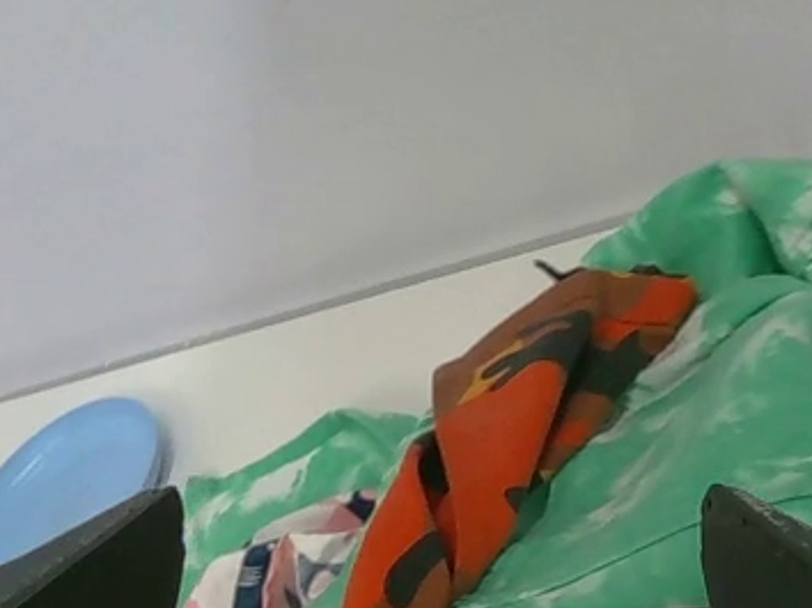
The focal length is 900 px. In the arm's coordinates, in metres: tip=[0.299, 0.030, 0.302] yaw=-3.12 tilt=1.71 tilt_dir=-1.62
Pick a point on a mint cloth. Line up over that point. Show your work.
Mint cloth: pixel (758, 423)
Going straight down, the gripper lands: below the picture
Gap right in the picture ≈ 0.054 m
Gap up in the picture ≈ 0.106 m
Picture right, in the arm's axes = (cos(yaw), sin(yaw)) = (cos(-3.12), sin(-3.12)) = (-1.000, -0.022)
Picture up, in the arm's axes = (-sin(yaw), cos(yaw)) = (0.022, -1.000)
Move = gap right * picture right + gap up * picture up = 0.054 * (-1.000, -0.022) + 0.106 * (0.022, -1.000) = (-0.052, -0.107) m
Target = tip + move = (0.299, 0.030) + (-0.052, -0.107) = (0.247, -0.077) m
Distance to move = sqrt((-0.052)^2 + (-0.107)^2) = 0.119 m
Already lined up (within 0.02 m)? 0.119 >= 0.02, so no
